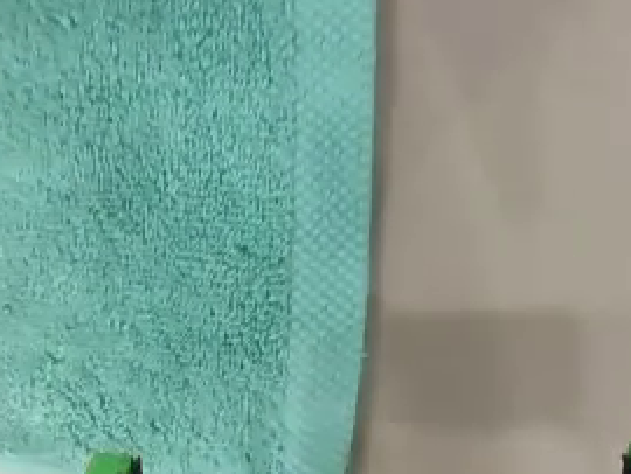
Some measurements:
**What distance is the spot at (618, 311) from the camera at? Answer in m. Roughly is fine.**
0.18 m

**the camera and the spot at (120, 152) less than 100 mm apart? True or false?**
false

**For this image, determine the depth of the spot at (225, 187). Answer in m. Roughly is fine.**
0.18 m

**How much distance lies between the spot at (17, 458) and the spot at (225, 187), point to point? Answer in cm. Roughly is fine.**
9 cm

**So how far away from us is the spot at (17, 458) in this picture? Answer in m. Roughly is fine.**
0.20 m

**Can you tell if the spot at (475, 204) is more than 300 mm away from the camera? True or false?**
false

